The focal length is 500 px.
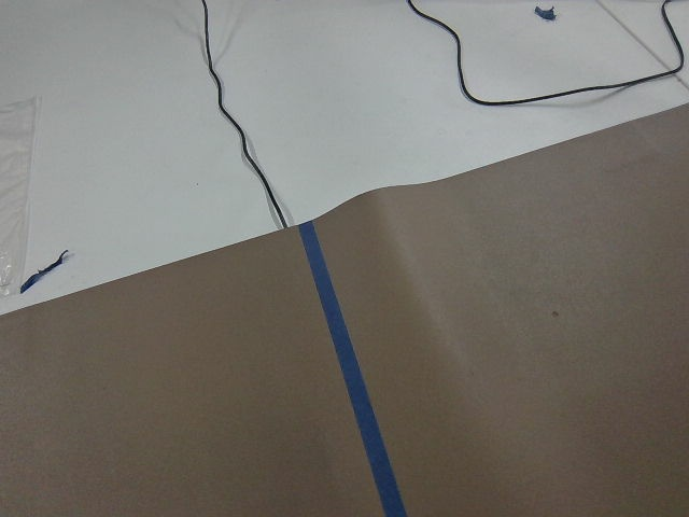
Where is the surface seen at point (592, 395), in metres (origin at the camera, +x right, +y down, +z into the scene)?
(0.129, 0.070, 0.261)

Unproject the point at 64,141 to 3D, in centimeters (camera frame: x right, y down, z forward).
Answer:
(-32.6, -13.9, 58.0)

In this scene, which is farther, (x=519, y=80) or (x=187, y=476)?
(x=519, y=80)

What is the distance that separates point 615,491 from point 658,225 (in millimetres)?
164

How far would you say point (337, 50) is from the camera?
60.8 centimetres

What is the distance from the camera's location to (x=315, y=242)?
0.33m

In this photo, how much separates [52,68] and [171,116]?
220 mm

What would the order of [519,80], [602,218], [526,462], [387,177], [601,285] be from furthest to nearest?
[519,80] > [387,177] > [602,218] > [601,285] > [526,462]

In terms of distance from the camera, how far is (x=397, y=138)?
1.703 ft

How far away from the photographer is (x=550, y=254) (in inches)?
12.11

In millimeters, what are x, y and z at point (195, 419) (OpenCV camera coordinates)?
(-84, 89, 282)

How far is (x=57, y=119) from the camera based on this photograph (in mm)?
603

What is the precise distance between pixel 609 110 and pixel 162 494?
0.52 meters

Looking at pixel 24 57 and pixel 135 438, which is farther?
pixel 24 57

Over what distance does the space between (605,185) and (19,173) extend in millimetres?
586

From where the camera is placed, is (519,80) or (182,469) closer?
(182,469)

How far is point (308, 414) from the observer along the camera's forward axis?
27.5 centimetres

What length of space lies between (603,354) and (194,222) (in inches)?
14.76

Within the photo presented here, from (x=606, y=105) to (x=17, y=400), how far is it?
0.56 metres

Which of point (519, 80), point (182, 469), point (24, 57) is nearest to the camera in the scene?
point (182, 469)

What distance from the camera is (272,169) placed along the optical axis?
0.52 m

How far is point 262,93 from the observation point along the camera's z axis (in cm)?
58.4

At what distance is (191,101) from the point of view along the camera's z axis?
591mm
